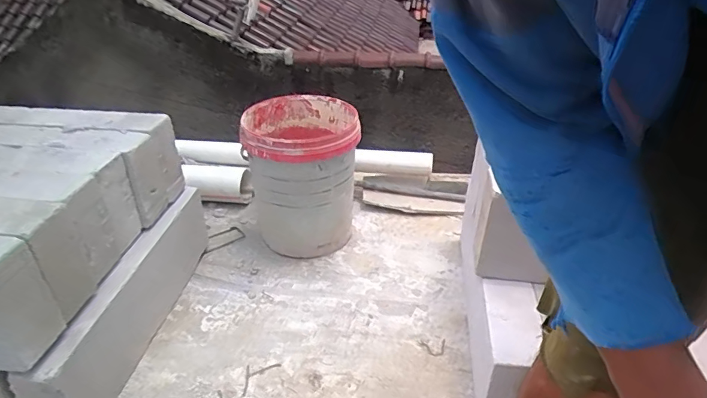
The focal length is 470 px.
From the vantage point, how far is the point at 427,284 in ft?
4.07

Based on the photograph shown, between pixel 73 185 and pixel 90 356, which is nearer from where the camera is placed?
pixel 90 356

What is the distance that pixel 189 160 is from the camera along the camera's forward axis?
1.50 m

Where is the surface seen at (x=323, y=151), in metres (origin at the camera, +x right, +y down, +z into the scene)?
(-0.072, -0.114, 1.151)

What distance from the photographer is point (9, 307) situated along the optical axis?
747 millimetres

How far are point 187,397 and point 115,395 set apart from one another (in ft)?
0.50

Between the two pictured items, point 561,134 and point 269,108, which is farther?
point 269,108

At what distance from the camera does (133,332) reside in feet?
3.34

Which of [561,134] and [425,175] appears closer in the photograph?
[561,134]

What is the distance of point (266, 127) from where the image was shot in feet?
4.34

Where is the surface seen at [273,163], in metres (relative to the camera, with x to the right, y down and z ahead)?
(-0.196, -0.086, 1.163)

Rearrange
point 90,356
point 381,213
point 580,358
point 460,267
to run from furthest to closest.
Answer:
point 381,213 > point 460,267 > point 90,356 > point 580,358

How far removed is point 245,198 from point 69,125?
0.57 m

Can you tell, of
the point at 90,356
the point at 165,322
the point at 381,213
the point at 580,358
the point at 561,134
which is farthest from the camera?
the point at 381,213

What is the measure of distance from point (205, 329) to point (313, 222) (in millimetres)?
363

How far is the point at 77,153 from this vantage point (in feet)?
3.23

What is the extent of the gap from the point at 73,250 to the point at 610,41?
907mm

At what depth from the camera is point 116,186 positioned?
94.4 centimetres

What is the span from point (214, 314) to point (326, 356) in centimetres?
30.8

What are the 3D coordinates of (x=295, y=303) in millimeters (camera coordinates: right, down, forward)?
(-146, 261, 1181)

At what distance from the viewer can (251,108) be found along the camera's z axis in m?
1.28

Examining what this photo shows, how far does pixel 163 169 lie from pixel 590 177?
97.8cm

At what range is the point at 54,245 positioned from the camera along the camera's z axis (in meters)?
0.81
